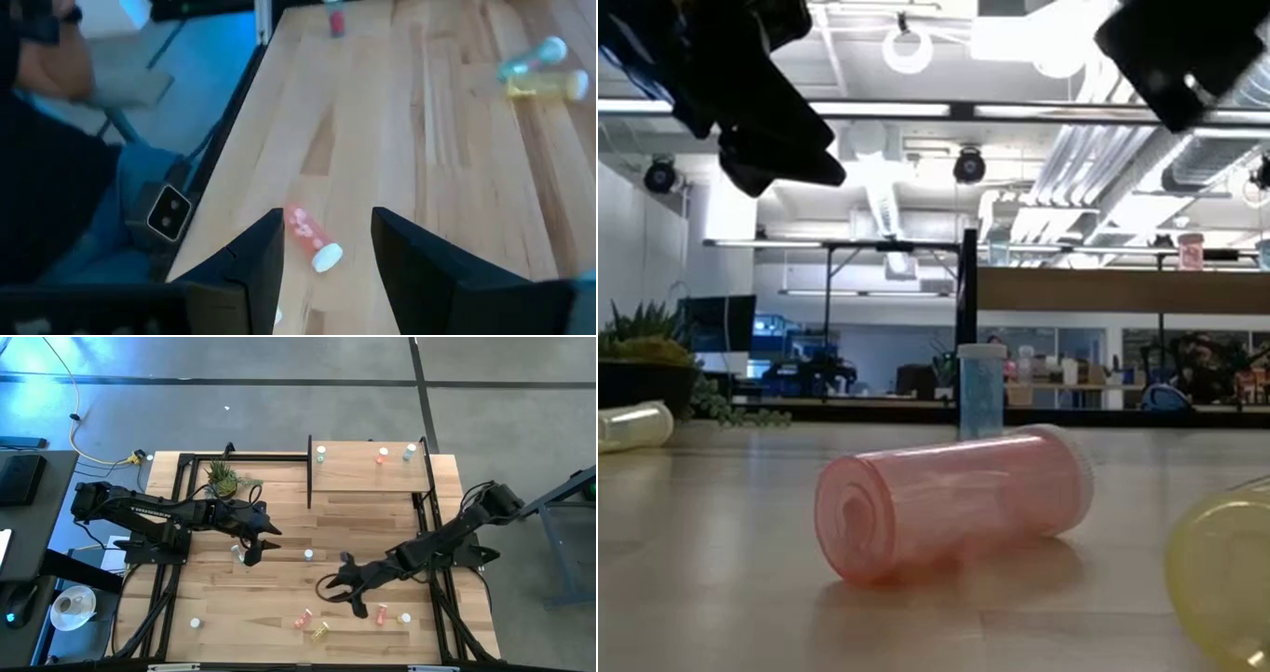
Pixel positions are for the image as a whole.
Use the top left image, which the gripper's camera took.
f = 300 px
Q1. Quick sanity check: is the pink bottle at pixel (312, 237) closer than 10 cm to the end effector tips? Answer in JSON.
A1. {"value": false}

